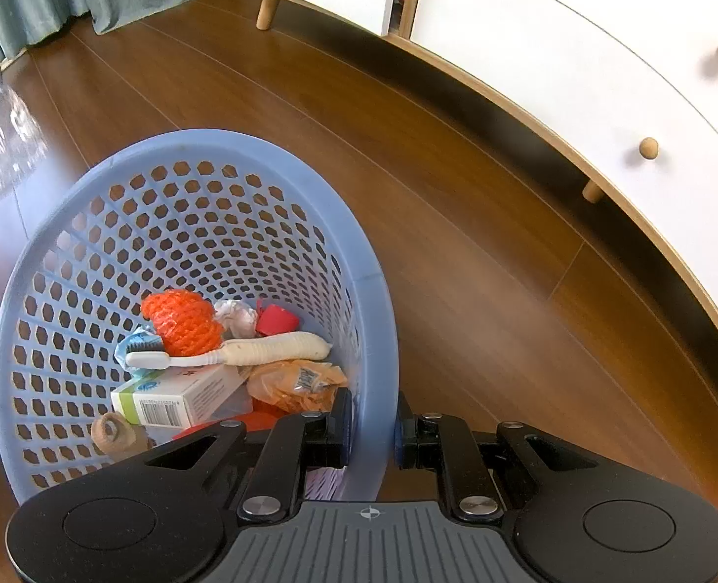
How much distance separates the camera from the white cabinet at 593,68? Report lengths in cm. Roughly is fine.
24
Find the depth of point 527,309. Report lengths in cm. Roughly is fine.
39
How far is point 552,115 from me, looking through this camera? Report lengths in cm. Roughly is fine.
32
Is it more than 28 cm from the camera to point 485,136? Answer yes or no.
Yes.
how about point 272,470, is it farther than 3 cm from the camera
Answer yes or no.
Yes.
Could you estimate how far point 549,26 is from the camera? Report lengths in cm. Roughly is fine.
24
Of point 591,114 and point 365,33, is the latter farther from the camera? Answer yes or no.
Yes.
